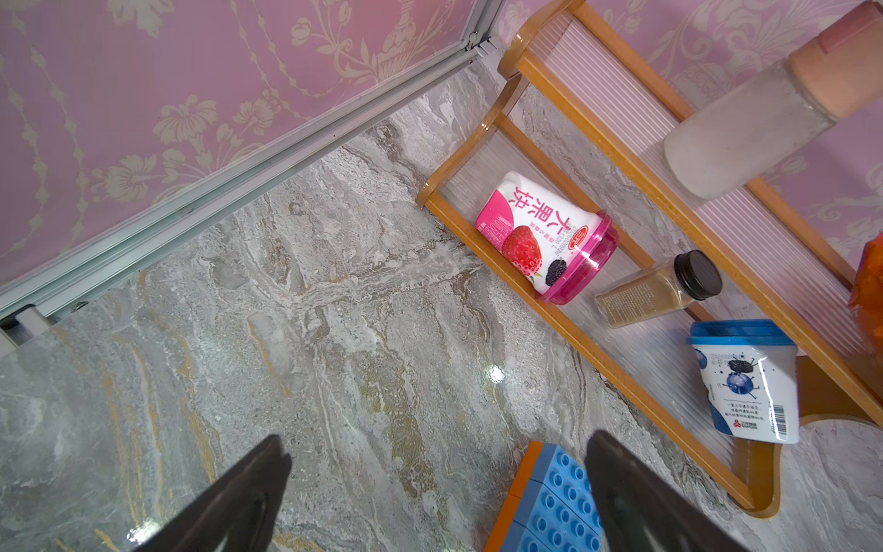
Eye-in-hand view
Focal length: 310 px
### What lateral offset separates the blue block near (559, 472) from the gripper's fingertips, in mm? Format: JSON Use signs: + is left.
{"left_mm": -99}

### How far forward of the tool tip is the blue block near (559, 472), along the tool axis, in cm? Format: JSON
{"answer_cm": 9.4}

